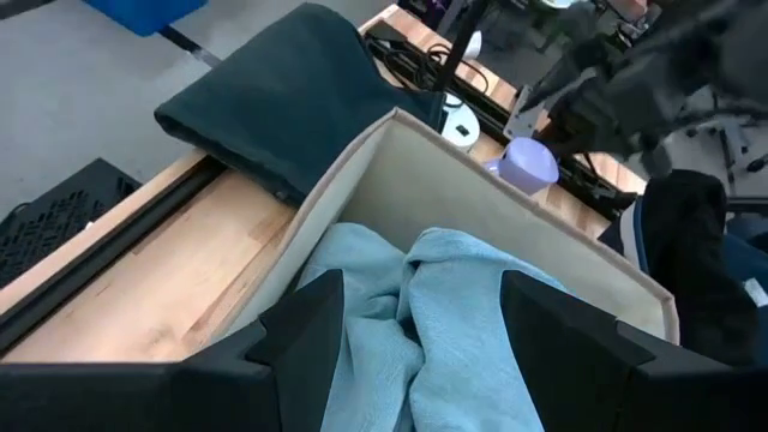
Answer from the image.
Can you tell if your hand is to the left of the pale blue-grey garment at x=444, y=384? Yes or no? Yes.
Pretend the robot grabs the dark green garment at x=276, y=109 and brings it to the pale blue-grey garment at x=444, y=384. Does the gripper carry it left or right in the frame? Right.
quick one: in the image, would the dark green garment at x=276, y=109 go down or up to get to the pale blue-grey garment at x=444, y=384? Down.
